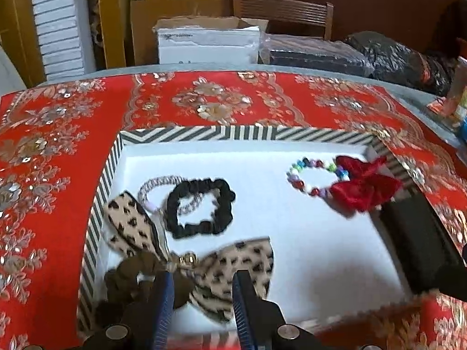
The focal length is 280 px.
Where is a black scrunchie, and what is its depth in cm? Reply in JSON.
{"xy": [192, 186], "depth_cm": 26.9}
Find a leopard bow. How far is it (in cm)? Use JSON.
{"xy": [136, 234], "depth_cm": 21.3}
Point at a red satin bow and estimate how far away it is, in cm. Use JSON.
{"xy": [368, 189], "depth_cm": 26.8}
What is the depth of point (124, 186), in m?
0.29
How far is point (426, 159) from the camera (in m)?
0.36
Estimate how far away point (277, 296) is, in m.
0.21
